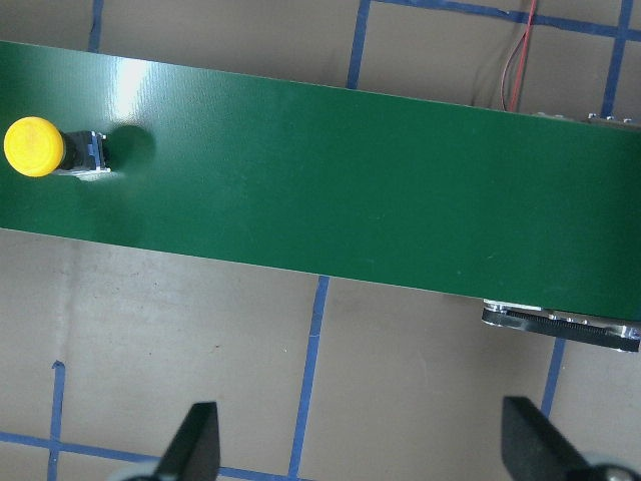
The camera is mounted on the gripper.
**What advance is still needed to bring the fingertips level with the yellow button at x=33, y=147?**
~16.0 cm.

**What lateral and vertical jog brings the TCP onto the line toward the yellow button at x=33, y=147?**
20.5 cm to the left, 10.2 cm up.

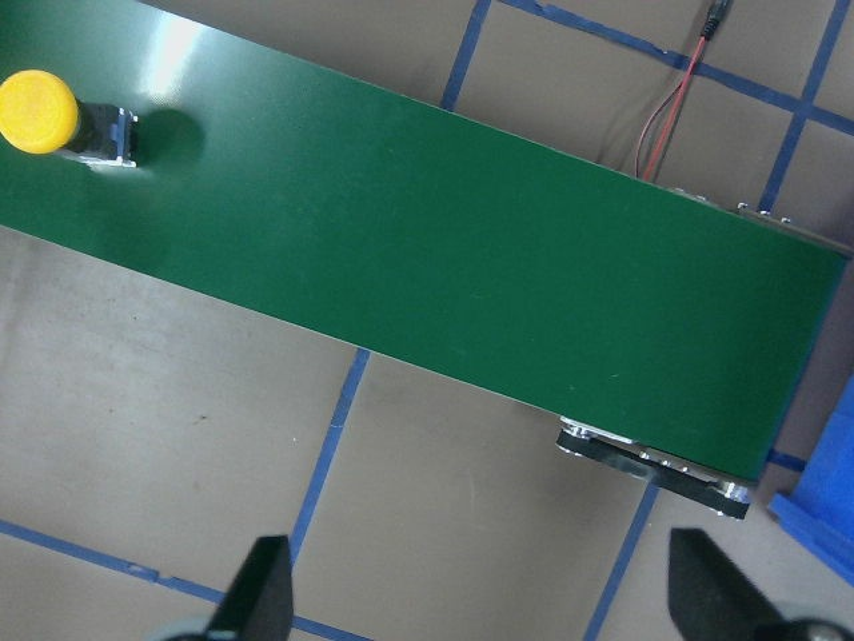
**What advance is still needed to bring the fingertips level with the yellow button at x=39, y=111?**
~15.3 cm.

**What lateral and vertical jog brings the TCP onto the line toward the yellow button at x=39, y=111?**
20.0 cm to the left, 14.2 cm up.

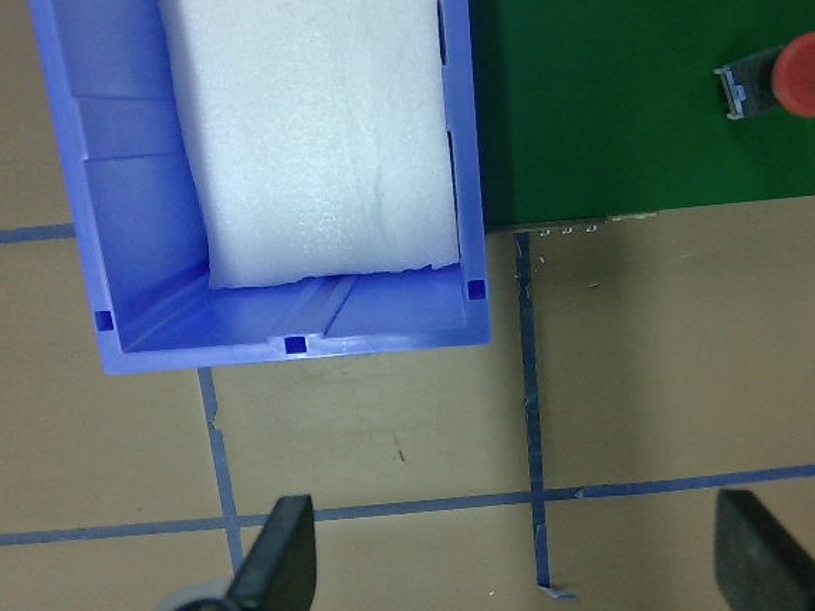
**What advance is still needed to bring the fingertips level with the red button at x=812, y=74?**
~19.5 cm.

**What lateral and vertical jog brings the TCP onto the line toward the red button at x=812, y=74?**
16.8 cm to the right, 13.8 cm up.

